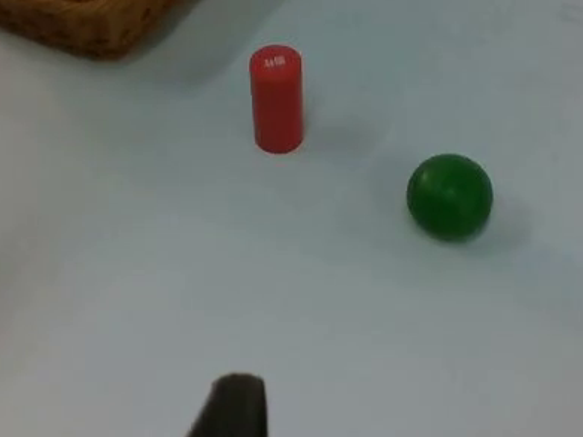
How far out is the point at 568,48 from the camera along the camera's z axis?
0.577 metres

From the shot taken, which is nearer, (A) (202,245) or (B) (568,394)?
(B) (568,394)

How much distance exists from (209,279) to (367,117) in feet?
0.482

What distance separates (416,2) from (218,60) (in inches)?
5.56

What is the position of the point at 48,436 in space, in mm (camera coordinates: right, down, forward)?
(-112, 101, 423)

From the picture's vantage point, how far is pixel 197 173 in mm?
521

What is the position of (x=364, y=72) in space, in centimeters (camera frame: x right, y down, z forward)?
(4.6, -9.2, 57.0)

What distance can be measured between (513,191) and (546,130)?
0.053m

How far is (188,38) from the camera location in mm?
595

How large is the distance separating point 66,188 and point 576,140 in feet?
0.964

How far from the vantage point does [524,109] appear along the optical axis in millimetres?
545

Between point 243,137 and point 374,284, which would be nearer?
point 374,284

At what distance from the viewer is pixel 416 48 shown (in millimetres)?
582

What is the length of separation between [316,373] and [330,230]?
8.7 centimetres

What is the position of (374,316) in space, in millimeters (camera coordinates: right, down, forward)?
(42, 49, 458)

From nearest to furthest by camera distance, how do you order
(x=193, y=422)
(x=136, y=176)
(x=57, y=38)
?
(x=193, y=422)
(x=136, y=176)
(x=57, y=38)

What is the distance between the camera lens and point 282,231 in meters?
0.493

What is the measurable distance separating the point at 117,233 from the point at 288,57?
0.440ft

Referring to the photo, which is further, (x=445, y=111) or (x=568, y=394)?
(x=445, y=111)

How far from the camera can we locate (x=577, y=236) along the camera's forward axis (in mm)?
486

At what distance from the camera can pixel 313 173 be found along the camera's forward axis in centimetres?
51.9

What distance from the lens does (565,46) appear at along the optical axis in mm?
578

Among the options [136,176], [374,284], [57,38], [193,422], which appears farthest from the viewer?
[57,38]
